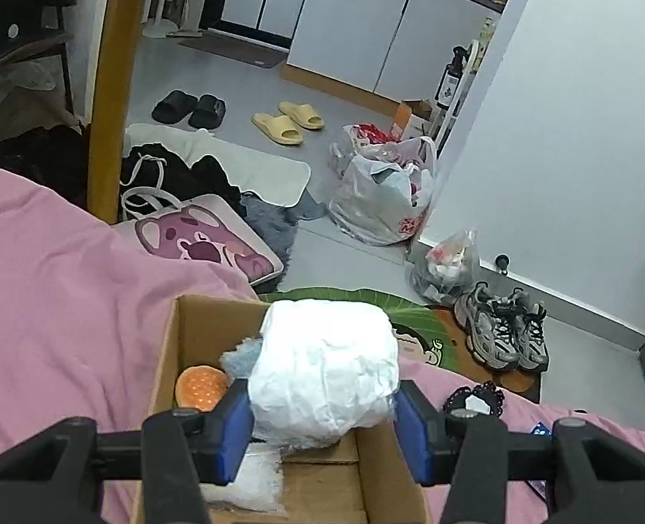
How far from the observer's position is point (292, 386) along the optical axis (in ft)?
0.429

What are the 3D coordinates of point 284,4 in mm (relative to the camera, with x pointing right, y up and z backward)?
(-233, 1570, -2709)

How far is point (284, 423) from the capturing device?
12.9cm

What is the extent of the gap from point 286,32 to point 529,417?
112.58 inches

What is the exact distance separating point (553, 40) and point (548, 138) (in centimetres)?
26.8

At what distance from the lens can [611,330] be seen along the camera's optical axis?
4.726ft

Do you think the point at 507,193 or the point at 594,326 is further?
the point at 594,326

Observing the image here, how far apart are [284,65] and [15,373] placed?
7.881 ft

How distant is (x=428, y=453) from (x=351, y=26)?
2.474 m

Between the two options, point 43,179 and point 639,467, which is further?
point 43,179

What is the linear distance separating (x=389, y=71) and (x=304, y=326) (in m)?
2.440

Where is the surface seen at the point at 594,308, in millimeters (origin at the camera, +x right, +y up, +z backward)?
(889, -147, -1436)

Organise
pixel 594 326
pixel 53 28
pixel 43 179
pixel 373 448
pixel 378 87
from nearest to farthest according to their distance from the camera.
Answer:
pixel 373 448
pixel 43 179
pixel 53 28
pixel 594 326
pixel 378 87

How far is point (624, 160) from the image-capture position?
116.6cm

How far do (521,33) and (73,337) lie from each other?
1.173 meters

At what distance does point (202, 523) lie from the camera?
0.207 feet

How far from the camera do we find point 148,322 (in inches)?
16.34

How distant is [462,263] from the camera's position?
1.286 meters

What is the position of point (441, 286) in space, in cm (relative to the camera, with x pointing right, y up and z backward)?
(31.8, -6.4, -129.2)

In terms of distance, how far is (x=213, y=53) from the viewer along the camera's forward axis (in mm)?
2530

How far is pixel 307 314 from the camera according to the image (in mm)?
146

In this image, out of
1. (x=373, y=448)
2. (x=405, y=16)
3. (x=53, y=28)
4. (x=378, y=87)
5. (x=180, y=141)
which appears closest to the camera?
(x=373, y=448)

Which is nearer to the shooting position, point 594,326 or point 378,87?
point 594,326
